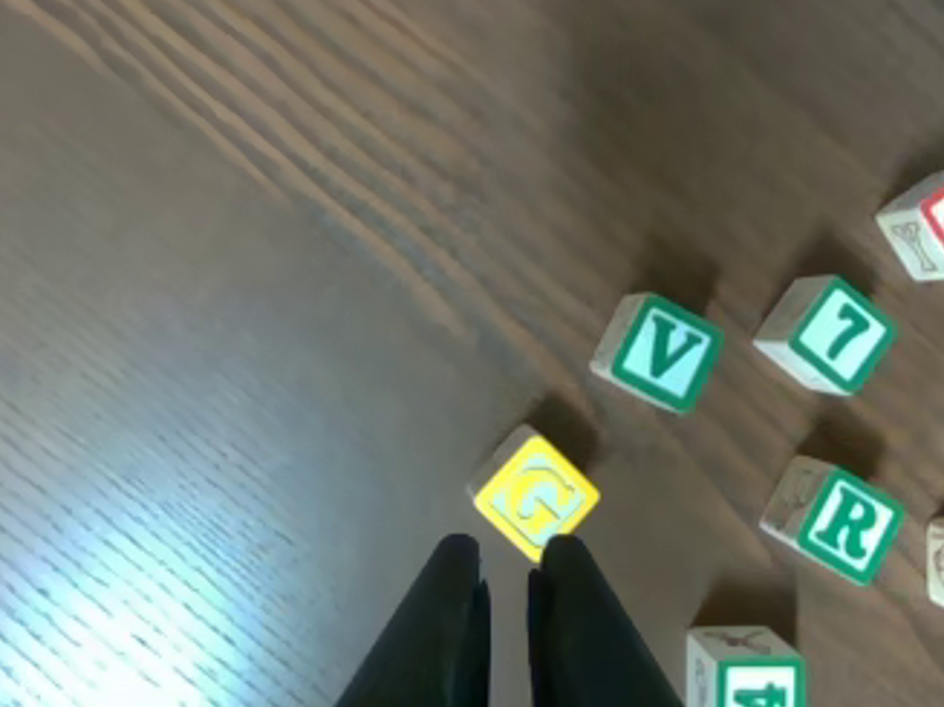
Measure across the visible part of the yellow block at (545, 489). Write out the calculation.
Real span ≈ 2.9 cm
Edges: (504, 531), (569, 466)
Apparent span = √((569 − 504)² + (531 − 466)²) = 92 px
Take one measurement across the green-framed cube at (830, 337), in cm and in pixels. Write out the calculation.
Real span ≈ 3.8 cm
Edges: (781, 301), (873, 370)
Apparent span = √((873 − 781)² + (370 − 301)²) = 115 px
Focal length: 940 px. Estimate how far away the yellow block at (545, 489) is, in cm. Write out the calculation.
Distance = focal length × real span ÷ apparent span = 940 × 2.9 ÷ 92 = 29.6 cm
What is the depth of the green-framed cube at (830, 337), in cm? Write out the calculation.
Distance = focal length × real span ÷ apparent span = 940 × 3.8 ÷ 115 = 31.1 cm
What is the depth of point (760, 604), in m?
0.333
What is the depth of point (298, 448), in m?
0.318
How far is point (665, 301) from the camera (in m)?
0.305
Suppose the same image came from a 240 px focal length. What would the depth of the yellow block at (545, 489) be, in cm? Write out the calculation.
Distance = focal length × real span ÷ apparent span = 240 × 2.9 ÷ 92 = 7.6 cm
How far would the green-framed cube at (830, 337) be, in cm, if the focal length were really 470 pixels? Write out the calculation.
Distance = focal length × real span ÷ apparent span = 470 × 3.8 ÷ 115 = 15.5 cm
